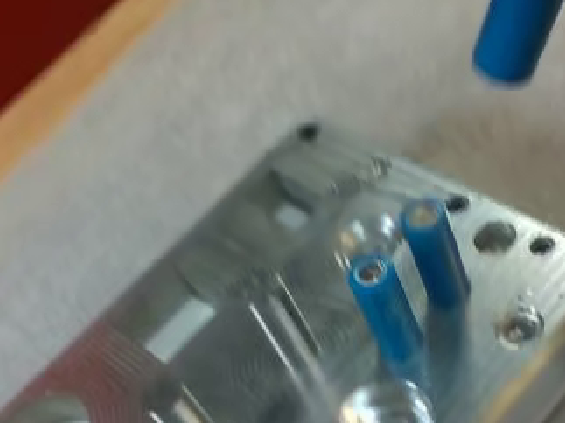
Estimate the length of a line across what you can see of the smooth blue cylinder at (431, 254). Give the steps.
Actual span ~ 1.7 cm
Opposite edges: (415, 260), (457, 247)
Span in pixels = sqrt((457 - 415)**2 + (260 - 247)**2) = 44 px
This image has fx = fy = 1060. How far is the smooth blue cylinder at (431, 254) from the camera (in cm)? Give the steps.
Distance from the camera = focal length * actual span / span in pixels = 1060 * 1.7 / 44 = 41.0 cm
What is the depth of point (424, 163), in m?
0.56
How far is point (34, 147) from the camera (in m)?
0.66
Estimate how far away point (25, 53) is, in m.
1.04
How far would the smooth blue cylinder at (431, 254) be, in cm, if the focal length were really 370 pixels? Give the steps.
Distance from the camera = focal length * actual span / span in pixels = 370 * 1.7 / 44 = 14.3 cm
